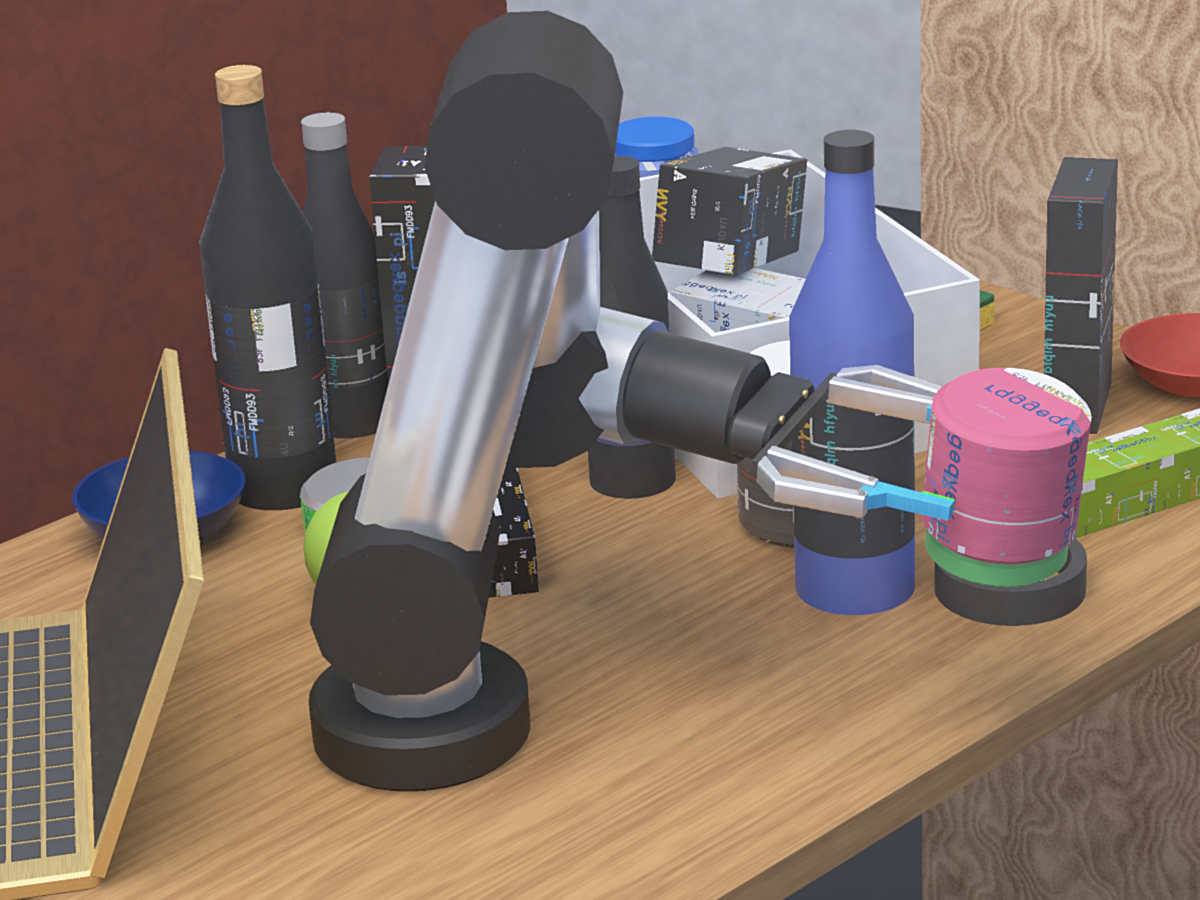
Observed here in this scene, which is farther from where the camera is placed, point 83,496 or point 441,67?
point 441,67

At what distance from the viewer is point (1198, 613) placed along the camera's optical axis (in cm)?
177.4

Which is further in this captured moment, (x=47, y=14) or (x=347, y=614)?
(x=47, y=14)

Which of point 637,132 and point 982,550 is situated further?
point 637,132

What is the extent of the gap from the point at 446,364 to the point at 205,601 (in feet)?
1.25

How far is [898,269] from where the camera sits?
6.736ft

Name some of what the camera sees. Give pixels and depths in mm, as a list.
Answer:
- jar (1005, 475): 1527 mm

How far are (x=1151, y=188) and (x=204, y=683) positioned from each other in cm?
97.9

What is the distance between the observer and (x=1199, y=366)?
2078 millimetres

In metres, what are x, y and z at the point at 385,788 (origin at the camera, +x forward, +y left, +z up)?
(1.620, 0.122, -0.192)

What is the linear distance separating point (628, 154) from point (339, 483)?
0.41 metres

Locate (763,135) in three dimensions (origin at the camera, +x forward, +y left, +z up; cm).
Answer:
(501.5, -28.8, 55.3)

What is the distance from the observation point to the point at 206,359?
246.8 cm

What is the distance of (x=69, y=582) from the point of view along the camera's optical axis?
1.87 meters

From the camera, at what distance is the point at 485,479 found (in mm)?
1571

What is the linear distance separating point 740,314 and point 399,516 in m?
0.50

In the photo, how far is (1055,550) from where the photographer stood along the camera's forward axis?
1.56m

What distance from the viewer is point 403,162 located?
1.96 m
